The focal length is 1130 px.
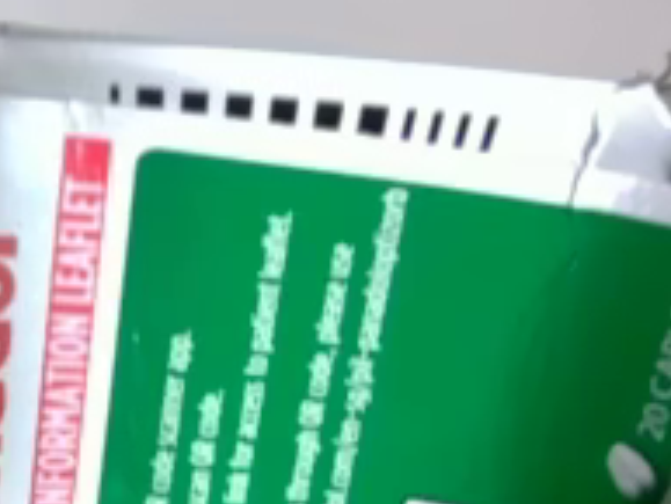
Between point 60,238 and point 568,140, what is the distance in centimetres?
2.9

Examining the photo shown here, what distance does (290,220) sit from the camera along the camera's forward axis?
63 mm

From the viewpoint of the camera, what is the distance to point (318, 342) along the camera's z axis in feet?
0.212

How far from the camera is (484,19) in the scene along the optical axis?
65.8 centimetres

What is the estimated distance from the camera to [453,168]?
0.214 feet

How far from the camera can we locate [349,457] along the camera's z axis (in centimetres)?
6.6

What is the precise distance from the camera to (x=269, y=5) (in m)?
0.614

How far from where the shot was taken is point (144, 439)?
63 mm

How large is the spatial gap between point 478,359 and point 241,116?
1.9cm

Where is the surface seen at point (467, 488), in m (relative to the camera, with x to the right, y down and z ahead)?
(0.008, 0.014, 0.068)

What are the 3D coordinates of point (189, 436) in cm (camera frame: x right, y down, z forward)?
(-0.8, 1.1, 6.4)

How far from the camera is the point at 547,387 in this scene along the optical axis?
68 mm

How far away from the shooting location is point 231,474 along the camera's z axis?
0.212 feet

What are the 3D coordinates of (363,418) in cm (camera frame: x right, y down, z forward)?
(0.1, 1.0, 6.6)
